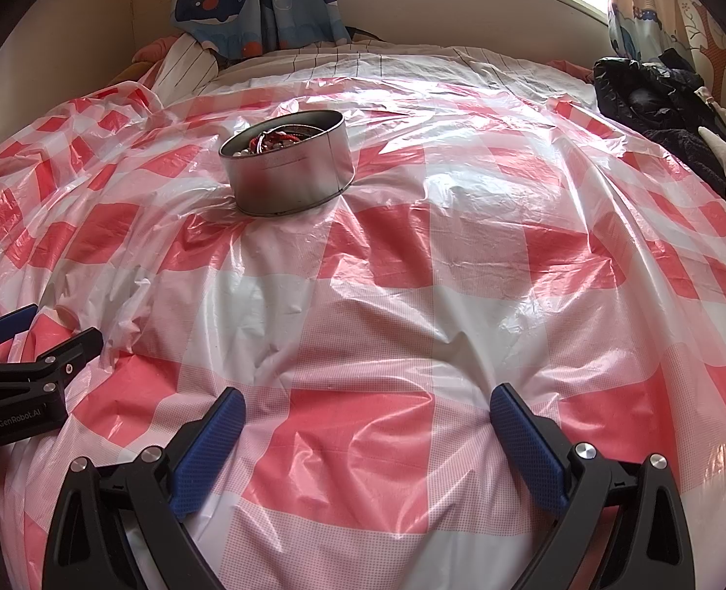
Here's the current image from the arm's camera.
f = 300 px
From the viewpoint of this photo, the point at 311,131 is 21.3 cm away.
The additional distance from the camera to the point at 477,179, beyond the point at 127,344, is 6.3 cm.
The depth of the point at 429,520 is 7.1 cm.
